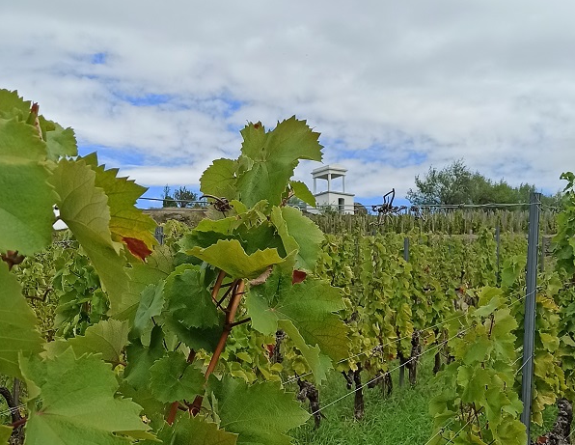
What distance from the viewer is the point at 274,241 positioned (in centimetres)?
110

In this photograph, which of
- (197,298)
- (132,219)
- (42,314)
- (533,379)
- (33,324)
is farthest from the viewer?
(42,314)

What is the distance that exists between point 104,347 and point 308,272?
39 cm

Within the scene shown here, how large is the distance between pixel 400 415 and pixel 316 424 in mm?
905

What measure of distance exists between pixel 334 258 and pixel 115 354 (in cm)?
770

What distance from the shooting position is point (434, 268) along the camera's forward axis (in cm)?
1074

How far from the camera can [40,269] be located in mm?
8321

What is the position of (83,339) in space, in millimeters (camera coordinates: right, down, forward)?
(-354, 202, 1142)

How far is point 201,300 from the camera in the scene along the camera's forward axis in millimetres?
1079

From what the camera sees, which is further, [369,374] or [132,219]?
[369,374]

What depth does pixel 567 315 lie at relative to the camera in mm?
5952

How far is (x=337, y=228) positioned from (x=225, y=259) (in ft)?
46.6

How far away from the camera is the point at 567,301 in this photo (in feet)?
19.8

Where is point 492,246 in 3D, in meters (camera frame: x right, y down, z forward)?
(3.82, 0.45, 12.03)

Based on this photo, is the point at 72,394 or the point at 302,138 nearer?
the point at 72,394

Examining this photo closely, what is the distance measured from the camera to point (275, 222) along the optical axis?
106 cm

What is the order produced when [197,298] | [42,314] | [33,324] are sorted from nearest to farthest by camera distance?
[33,324]
[197,298]
[42,314]

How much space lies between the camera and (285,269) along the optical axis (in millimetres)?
1034

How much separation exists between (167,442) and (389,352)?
724 centimetres

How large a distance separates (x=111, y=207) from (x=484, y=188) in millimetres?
52922

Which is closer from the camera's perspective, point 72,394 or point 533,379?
point 72,394

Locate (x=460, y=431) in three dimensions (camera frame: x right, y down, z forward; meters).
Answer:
(0.88, 1.06, 3.32)

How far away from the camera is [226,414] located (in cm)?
111
